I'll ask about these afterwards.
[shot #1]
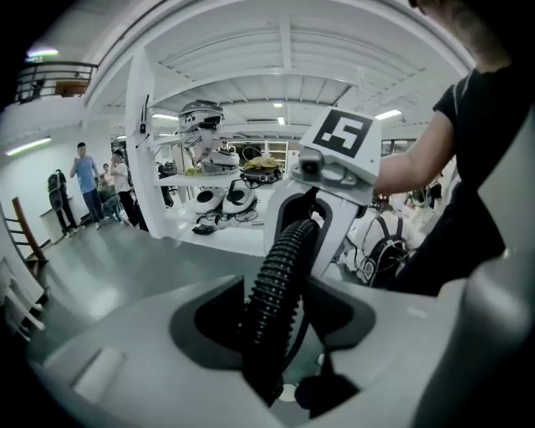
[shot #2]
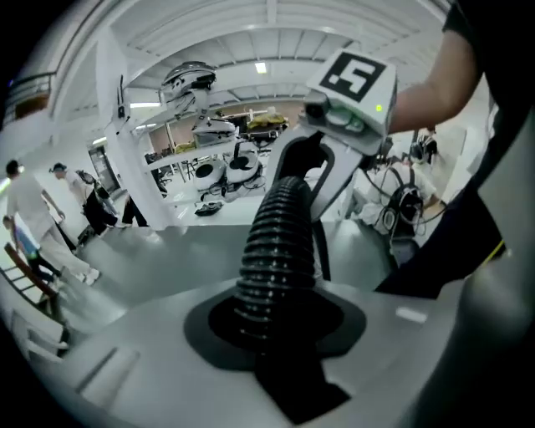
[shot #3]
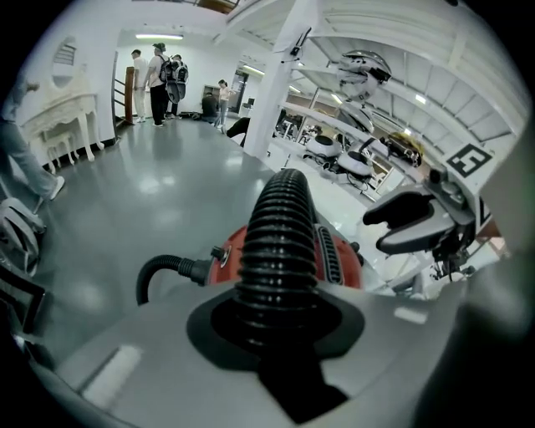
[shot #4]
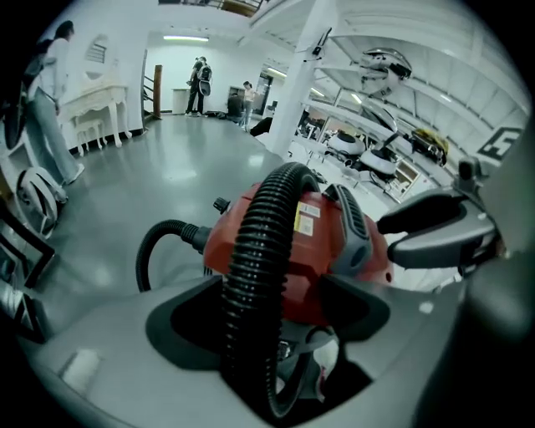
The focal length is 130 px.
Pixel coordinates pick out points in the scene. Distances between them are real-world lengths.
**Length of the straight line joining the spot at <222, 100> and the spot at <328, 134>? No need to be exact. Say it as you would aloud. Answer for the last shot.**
five hundred thirty-five centimetres

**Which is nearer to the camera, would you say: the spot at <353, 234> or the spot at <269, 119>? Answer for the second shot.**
the spot at <269, 119>

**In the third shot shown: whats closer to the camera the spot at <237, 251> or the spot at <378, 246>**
the spot at <378, 246>

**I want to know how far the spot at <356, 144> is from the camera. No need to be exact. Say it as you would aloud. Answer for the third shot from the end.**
eleven centimetres

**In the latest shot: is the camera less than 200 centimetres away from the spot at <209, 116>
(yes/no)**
no

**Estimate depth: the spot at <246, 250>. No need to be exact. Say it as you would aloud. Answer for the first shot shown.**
one hundred fifty centimetres

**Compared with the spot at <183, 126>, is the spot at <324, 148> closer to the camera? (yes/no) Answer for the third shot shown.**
yes

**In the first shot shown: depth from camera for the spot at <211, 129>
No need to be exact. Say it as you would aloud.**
seventy-nine centimetres

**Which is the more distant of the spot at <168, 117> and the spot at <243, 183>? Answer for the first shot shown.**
the spot at <168, 117>

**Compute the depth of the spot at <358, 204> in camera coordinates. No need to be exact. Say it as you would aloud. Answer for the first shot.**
twelve centimetres

